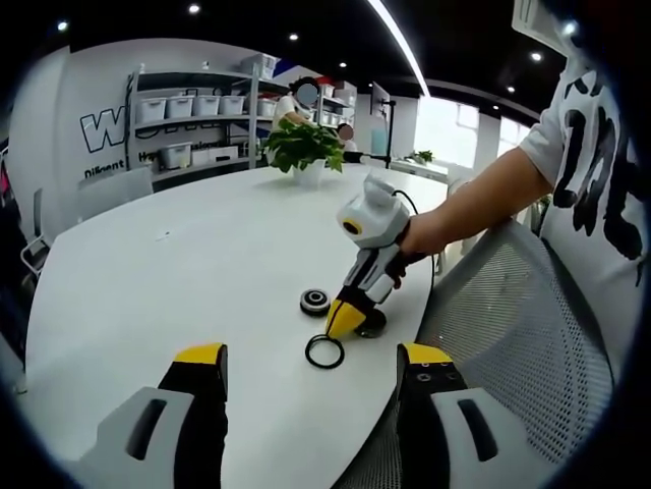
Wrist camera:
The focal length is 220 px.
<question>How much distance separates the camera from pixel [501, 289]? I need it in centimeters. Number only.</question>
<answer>19.7</answer>
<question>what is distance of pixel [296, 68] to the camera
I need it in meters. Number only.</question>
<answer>2.991</answer>
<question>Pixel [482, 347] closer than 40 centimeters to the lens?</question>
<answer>yes</answer>
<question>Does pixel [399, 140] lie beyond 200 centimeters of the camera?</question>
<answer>yes</answer>
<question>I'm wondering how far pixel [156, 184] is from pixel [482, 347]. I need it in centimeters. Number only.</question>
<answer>291.2</answer>
